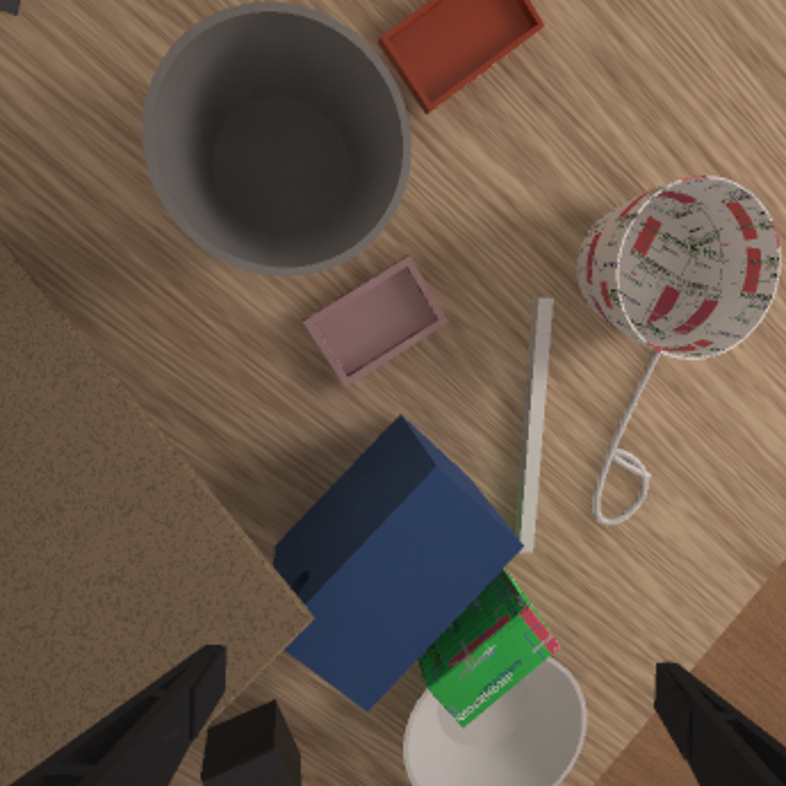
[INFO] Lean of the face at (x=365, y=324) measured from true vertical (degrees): 90 degrees
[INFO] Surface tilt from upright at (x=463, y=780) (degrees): 40 degrees
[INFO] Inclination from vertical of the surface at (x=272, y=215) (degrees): 90 degrees
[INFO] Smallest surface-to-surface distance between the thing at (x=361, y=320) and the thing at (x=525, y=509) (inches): 2in
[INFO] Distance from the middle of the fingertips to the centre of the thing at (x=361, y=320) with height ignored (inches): 2in
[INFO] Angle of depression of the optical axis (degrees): 75 degrees
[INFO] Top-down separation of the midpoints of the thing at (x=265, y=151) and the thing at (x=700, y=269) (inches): 9in
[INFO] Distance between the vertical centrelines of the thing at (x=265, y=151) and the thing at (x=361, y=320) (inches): 4in
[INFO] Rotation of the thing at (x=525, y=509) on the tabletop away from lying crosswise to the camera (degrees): 88 degrees
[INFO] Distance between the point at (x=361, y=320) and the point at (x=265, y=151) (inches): 4in
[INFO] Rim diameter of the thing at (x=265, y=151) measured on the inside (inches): 4in
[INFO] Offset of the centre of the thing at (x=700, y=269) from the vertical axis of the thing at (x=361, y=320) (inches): 6in
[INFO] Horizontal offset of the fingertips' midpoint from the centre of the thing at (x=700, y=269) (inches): 8in
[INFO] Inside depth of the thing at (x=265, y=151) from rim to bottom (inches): 3in
